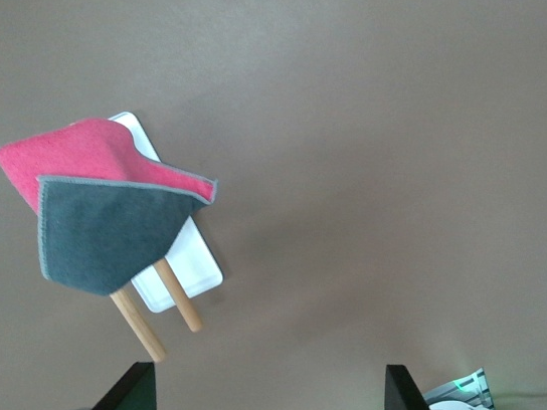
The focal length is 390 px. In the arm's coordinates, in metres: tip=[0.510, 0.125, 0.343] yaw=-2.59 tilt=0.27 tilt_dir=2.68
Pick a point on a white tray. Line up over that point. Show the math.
White tray: pixel (191, 260)
Where the gripper would land: (248, 189)
Error right in the picture ≈ -0.079 m
Error up in the picture ≈ -0.091 m
Picture right, in the arm's axes = (cos(yaw), sin(yaw)) = (cos(-2.59), sin(-2.59)) = (-0.852, -0.524)
Picture up, in the arm's axes = (-sin(yaw), cos(yaw)) = (0.524, -0.852)
Move = error right * picture right + error up * picture up = -0.079 * (-0.852, -0.524) + (-0.091) * (0.524, -0.852) = (0.020, 0.119) m
Target = tip + move = (0.510, 0.125) + (0.020, 0.119) = (0.530, 0.244) m
Length of the move = sqrt(0.020^2 + 0.119^2) = 0.121 m
Lined up to begin with (within 0.02 m)? 0.121 >= 0.02, so no
